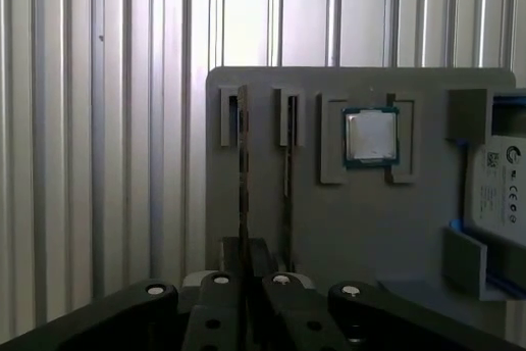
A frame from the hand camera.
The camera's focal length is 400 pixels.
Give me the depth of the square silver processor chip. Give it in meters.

0.254

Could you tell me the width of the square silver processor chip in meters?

0.032

